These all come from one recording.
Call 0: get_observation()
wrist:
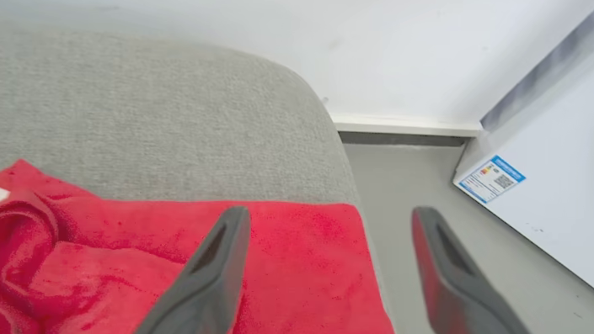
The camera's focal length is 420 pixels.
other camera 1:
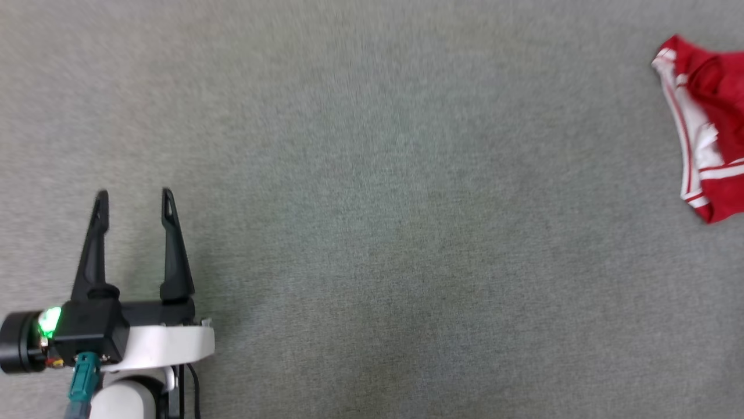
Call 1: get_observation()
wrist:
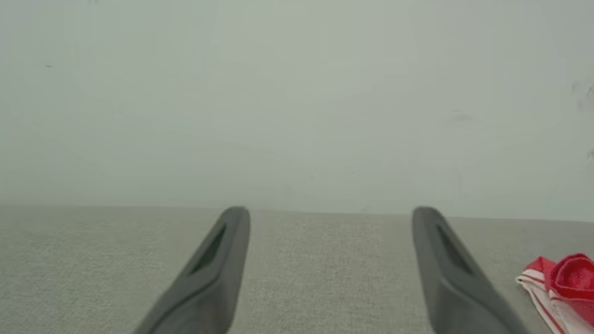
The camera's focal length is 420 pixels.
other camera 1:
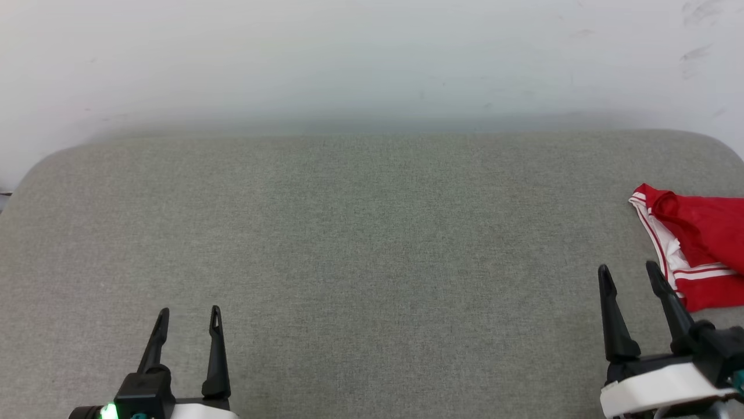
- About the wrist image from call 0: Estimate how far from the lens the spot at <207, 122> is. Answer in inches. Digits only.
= 11.5
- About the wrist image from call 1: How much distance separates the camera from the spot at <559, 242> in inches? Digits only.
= 15.3
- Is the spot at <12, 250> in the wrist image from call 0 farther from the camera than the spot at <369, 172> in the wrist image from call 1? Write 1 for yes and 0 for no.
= 0
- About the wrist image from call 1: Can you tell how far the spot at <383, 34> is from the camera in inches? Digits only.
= 22.7
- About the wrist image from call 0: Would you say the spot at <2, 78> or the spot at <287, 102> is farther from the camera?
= spot at <287, 102>
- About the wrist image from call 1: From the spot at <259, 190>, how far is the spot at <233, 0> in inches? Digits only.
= 11.4
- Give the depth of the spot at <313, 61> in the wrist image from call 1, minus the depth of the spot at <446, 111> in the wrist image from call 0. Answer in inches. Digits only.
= -4.6
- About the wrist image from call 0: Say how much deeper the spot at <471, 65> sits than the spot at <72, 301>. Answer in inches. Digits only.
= 18.8
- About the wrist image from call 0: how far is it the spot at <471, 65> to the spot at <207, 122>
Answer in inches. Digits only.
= 19.3
